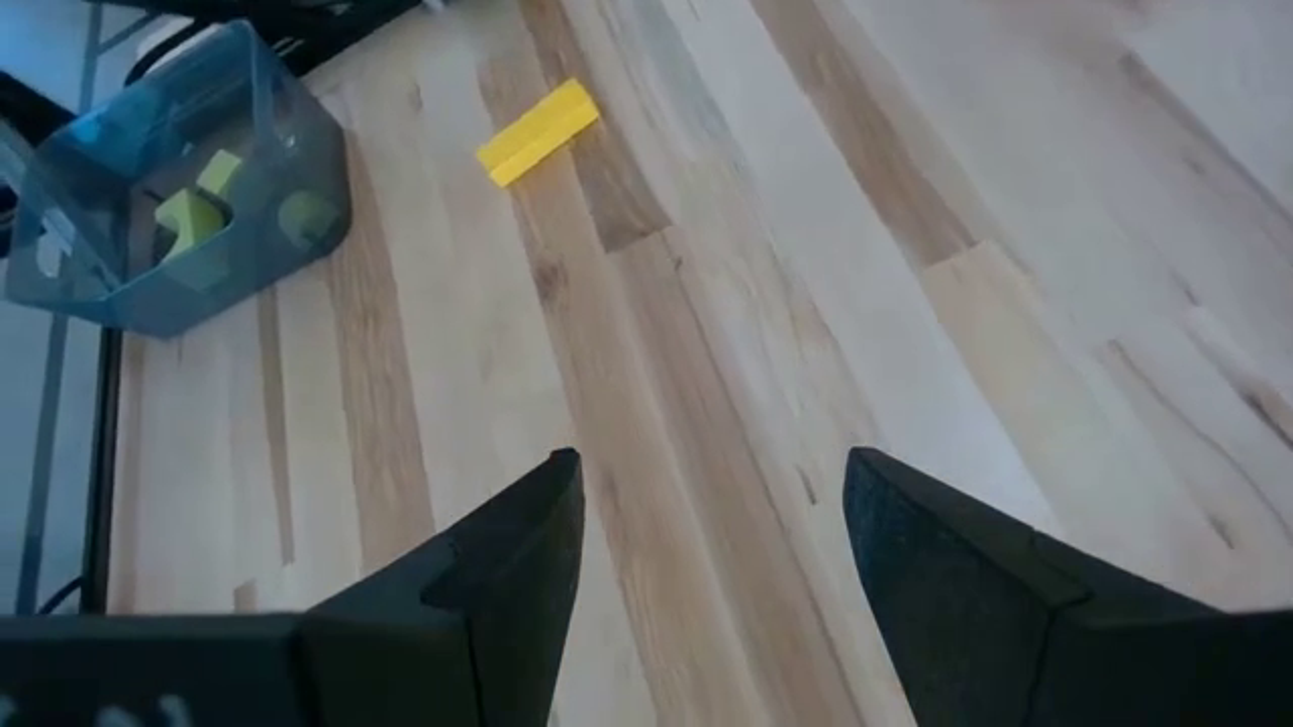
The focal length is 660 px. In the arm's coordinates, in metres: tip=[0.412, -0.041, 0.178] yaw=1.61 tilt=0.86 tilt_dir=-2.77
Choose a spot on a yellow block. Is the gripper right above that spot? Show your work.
Yellow block: at (562, 114)
Where the gripper would land: (837, 596)
Offset right in the image ~ -0.122 m
Offset up in the image ~ 0.270 m
Image right, in the arm's axes = (cos(yaw), sin(yaw)) = (cos(1.61), sin(1.61)) = (-0.039, 0.999)
Image up, in the arm's axes = (-sin(yaw), cos(yaw)) = (-0.999, -0.039)
Move = offset right * image right + offset up * image up = -0.122 * (-0.039, 0.999) + 0.270 * (-0.999, -0.039) = (-0.265, -0.132) m
Goal = tip + move = (0.412, -0.041) + (-0.265, -0.132) = (0.147, -0.173) m
Length of the move = sqrt((-0.265)**2 + (-0.132)**2) = 0.296 m
Lined up (within 0.02 m)? 0.296 >= 0.02, so no
